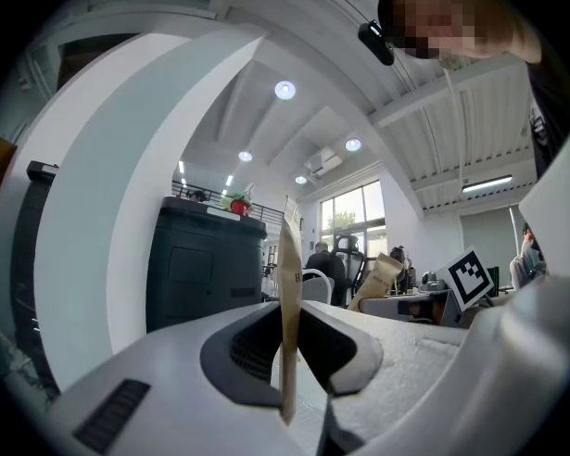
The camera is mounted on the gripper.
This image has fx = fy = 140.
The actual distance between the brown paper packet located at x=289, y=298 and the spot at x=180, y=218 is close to 21in.
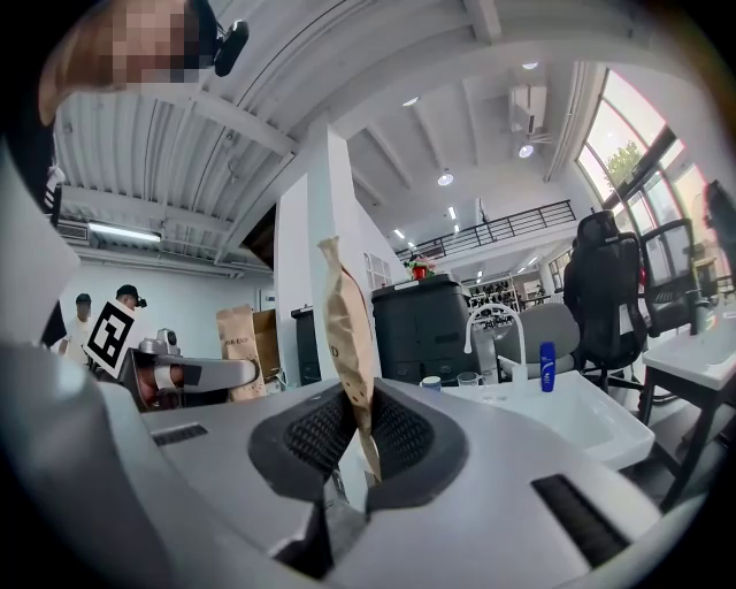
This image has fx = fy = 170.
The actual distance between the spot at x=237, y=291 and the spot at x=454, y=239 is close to 273in.
